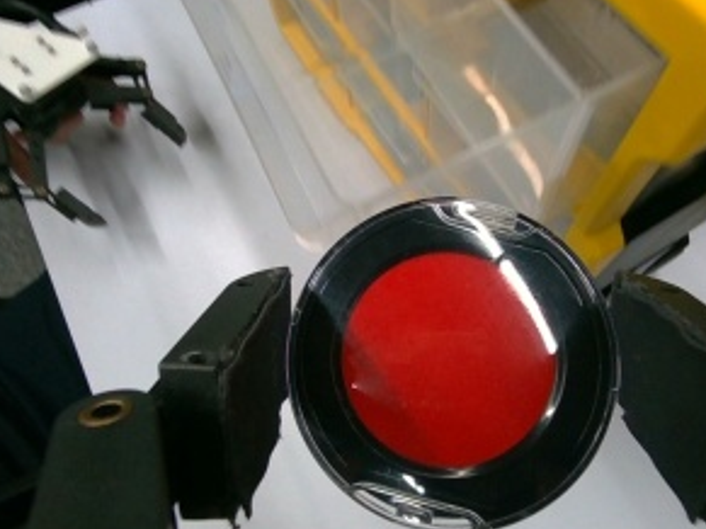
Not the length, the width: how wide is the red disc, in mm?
I'd say 31 mm.
